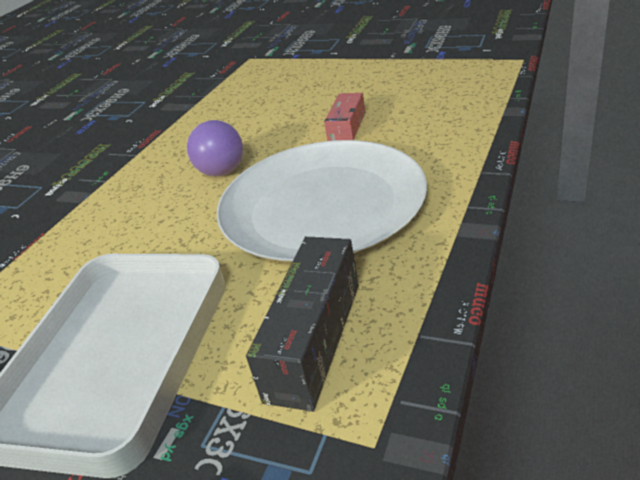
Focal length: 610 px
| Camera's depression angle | 37 degrees |
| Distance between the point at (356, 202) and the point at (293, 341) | 213 millimetres |
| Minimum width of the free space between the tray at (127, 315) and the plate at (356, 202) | 24 millimetres |
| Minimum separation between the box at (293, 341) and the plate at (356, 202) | 10 millimetres |
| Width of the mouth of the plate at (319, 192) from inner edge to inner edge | 186 millimetres |
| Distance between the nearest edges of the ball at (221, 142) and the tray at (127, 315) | 132 millimetres |
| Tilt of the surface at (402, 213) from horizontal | 20 degrees |
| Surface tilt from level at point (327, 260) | 0 degrees |
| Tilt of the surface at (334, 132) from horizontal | 90 degrees |
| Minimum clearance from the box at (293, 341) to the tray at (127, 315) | 62 millimetres |
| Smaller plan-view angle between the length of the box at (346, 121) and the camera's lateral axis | 75 degrees |
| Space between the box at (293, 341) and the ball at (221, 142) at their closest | 189 millimetres |
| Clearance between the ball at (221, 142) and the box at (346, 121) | 88 millimetres |
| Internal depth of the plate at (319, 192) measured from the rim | 13 millimetres |
